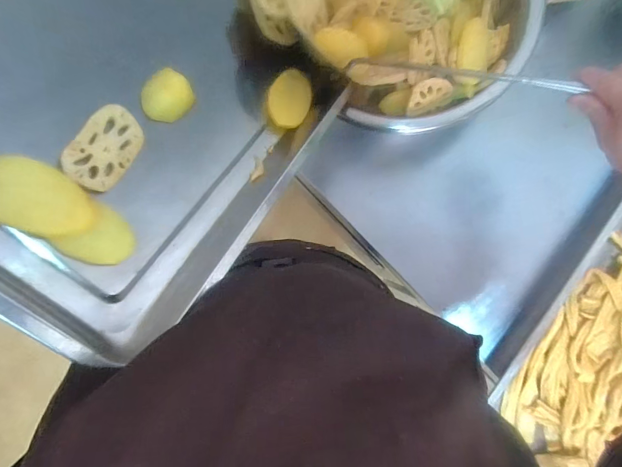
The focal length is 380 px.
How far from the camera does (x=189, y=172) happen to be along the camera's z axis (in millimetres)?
372

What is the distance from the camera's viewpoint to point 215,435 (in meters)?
0.190

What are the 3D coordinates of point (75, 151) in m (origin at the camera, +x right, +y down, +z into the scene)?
(-0.189, -0.065, 0.295)

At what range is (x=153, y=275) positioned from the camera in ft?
1.116

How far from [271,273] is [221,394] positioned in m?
0.138

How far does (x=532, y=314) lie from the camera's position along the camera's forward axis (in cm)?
58.2

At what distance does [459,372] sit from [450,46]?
1.375ft

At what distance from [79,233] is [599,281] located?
2.251 ft

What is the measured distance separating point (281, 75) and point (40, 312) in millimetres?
364

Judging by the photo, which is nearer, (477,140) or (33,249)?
(33,249)

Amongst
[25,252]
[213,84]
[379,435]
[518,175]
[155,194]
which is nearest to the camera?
[379,435]

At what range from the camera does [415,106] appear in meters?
0.506

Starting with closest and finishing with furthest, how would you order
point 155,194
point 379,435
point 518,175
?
point 379,435 < point 155,194 < point 518,175

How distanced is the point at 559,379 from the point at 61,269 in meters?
0.667

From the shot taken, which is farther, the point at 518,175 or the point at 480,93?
the point at 518,175

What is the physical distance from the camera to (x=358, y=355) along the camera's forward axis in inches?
10.09

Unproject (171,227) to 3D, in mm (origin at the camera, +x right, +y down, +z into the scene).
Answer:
(-134, -6, 356)

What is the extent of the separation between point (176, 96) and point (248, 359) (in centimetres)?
26.1

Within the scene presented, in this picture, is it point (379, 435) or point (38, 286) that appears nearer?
point (379, 435)

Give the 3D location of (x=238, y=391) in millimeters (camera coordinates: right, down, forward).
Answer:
(-43, 92, 216)

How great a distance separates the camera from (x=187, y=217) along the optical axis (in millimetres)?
368

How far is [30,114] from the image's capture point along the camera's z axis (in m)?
0.288

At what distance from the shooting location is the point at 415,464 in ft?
0.612
